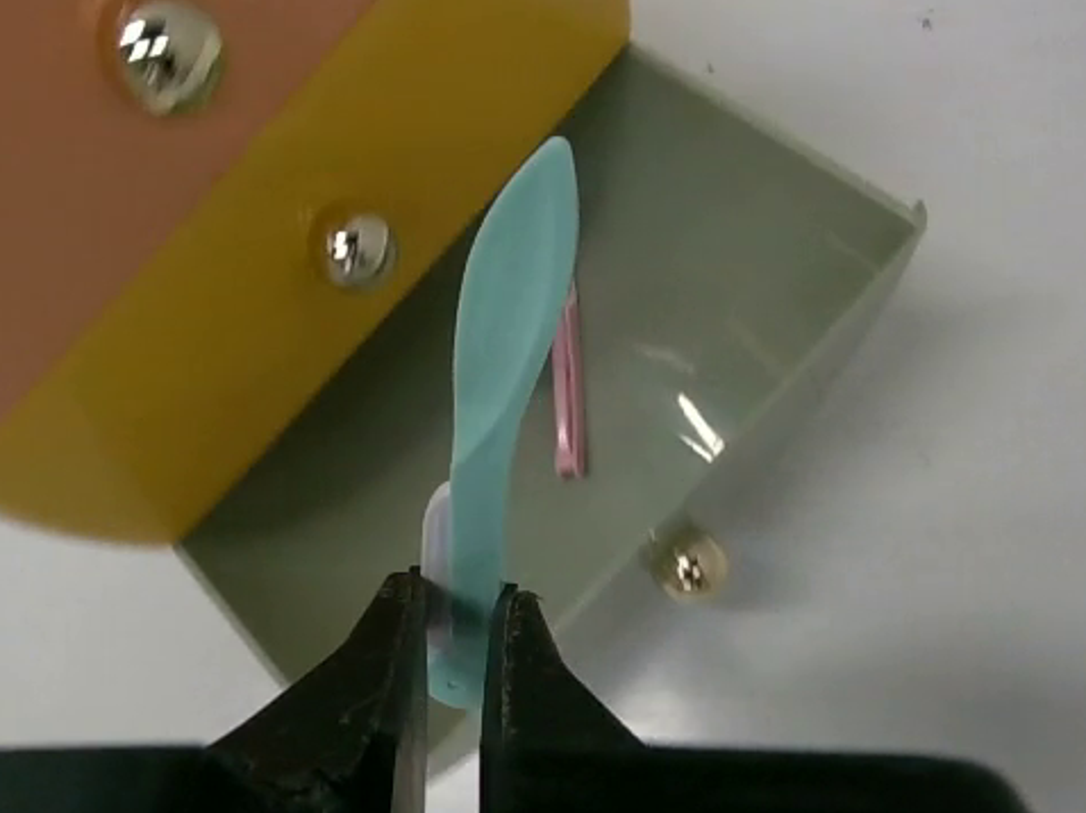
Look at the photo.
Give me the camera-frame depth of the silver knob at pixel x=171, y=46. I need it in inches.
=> The silver knob at pixel x=171, y=46 lies at roughly 6.9 in from the camera.
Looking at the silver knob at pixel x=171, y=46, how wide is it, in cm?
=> In reality, the silver knob at pixel x=171, y=46 is 2.1 cm wide.
